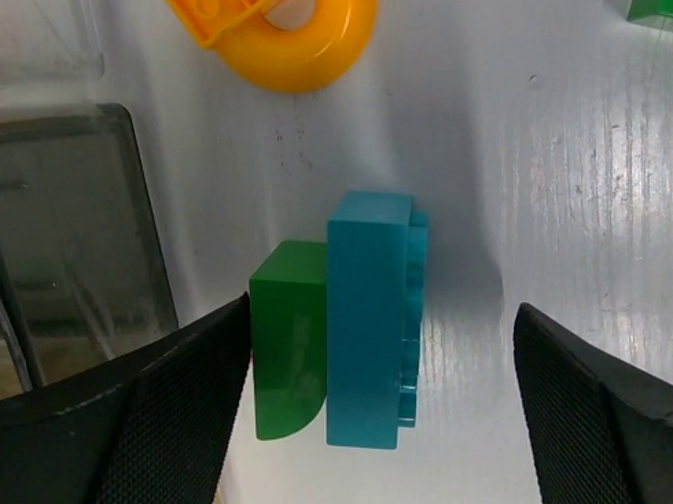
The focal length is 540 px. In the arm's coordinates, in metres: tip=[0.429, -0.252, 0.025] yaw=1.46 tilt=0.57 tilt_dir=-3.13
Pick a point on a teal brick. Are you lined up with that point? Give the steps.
Teal brick: at (370, 315)
Going straight down, the gripper lands at: (380, 312)
Gap right in the picture ≈ -0.001 m
Gap up in the picture ≈ 0.008 m
Picture right, in the arm's axes = (cos(yaw), sin(yaw)) = (cos(1.46), sin(1.46)) = (0.111, 0.994)
Picture up, in the arm's axes = (-sin(yaw), cos(yaw)) = (-0.994, 0.111)
Move = gap right * picture right + gap up * picture up = -0.001 * (0.111, 0.994) + 0.008 * (-0.994, 0.111) = (-0.008, 0.000) m
Target = tip + move = (0.429, -0.252) + (-0.008, 0.000) = (0.421, -0.252) m
Distance to move = sqrt((-0.008)^2 + 0.000^2) = 0.008 m
Lined up (within 0.02 m)? 0.008 < 0.02, so yes
